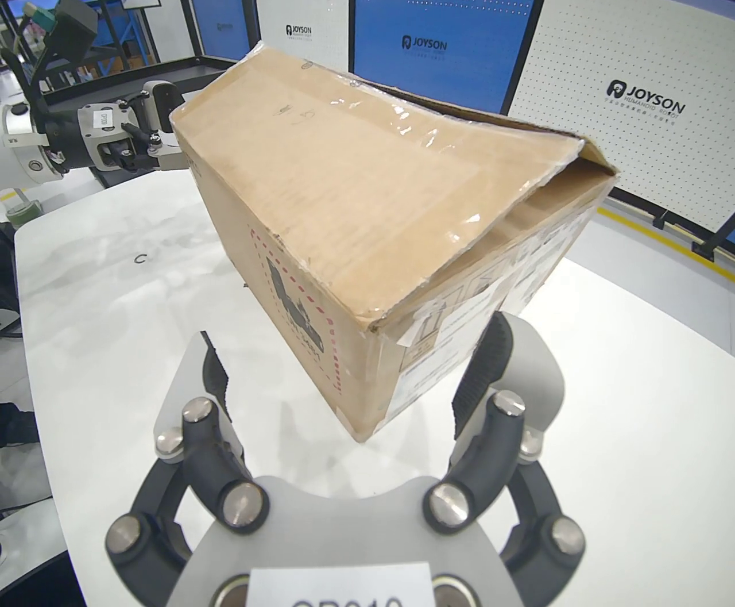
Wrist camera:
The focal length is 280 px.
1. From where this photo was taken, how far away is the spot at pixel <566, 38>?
57.0 inches
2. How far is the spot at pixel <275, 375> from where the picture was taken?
10.4 inches
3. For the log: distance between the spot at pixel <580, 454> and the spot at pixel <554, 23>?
94.2 inches
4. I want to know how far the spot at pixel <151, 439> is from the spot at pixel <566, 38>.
99.6 inches
